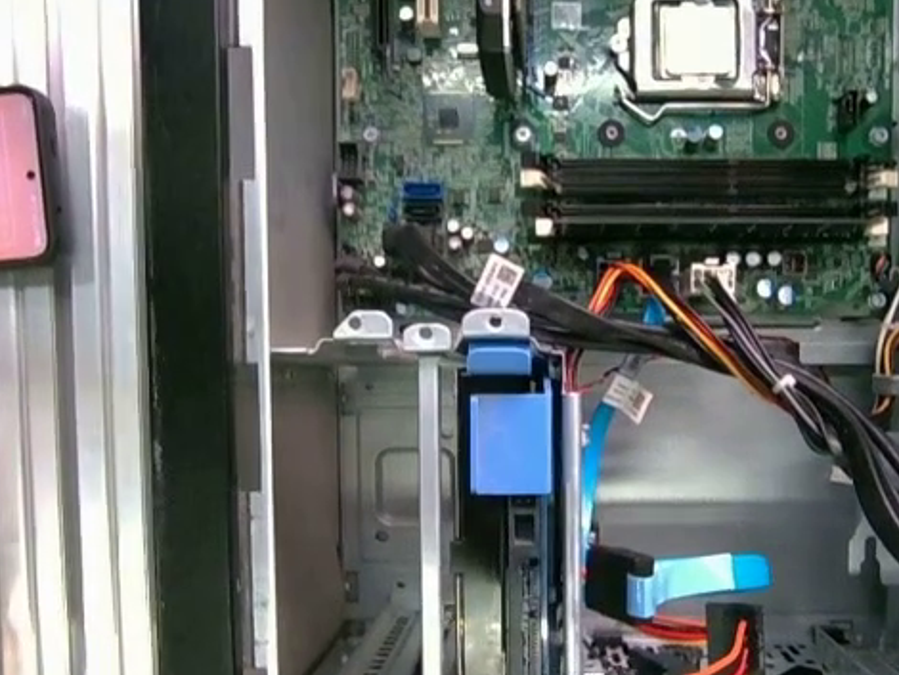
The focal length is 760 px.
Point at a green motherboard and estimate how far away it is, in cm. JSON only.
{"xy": [425, 127], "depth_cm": 33.0}
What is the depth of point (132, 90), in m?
0.345
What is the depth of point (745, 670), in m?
0.202
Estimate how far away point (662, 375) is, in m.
0.355
